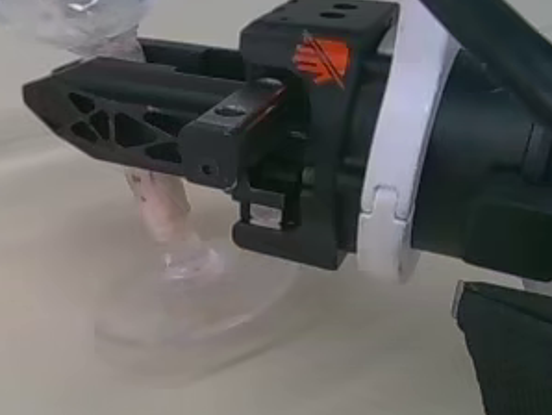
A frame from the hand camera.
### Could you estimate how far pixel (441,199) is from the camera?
Approximately 16.7 cm.

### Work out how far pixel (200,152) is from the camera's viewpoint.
Approximately 16.5 cm.

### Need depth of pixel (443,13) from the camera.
Approximately 10.8 cm.

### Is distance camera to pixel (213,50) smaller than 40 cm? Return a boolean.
True

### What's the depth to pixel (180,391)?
Approximately 21.7 cm.

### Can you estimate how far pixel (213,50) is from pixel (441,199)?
Approximately 7.8 cm.

